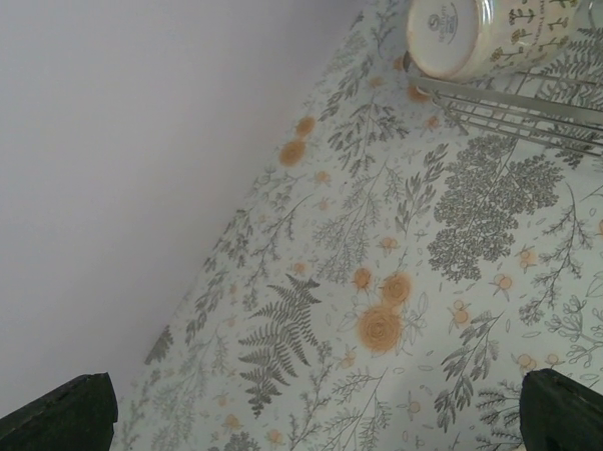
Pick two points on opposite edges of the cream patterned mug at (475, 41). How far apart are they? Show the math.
Physical span ≈ 13.4 cm
Endpoints: (408, 41), (568, 41)
Apparent span = 568 - 408 = 160 px
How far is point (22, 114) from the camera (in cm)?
37.3
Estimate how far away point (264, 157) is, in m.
0.587
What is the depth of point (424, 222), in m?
0.435
